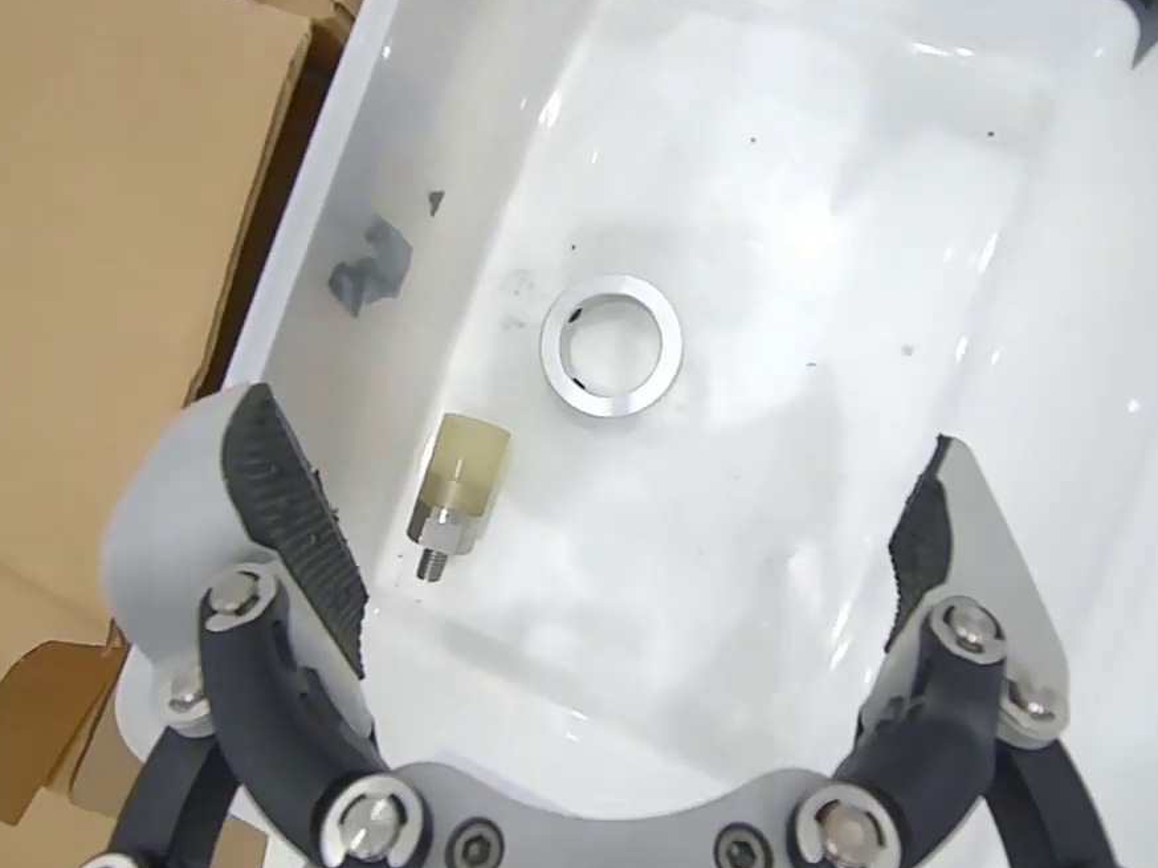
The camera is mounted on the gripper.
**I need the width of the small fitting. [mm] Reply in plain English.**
I'd estimate 25 millimetres.

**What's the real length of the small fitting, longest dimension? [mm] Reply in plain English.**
My estimate is 59 millimetres.

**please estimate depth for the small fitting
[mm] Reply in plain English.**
I'd estimate 219 millimetres.

